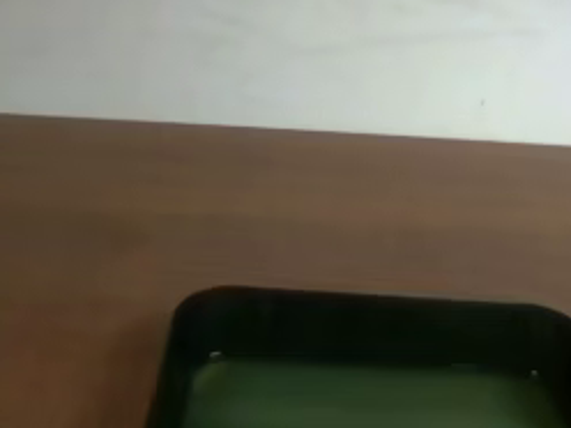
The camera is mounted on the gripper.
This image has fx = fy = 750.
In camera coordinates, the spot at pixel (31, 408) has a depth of 33.5 centimeters.
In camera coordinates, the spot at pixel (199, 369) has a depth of 35.2 centimeters.
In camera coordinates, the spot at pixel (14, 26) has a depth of 59.2 centimeters.
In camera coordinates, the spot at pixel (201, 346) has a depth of 35.2 centimeters.
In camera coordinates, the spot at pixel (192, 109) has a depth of 62.1 centimeters.
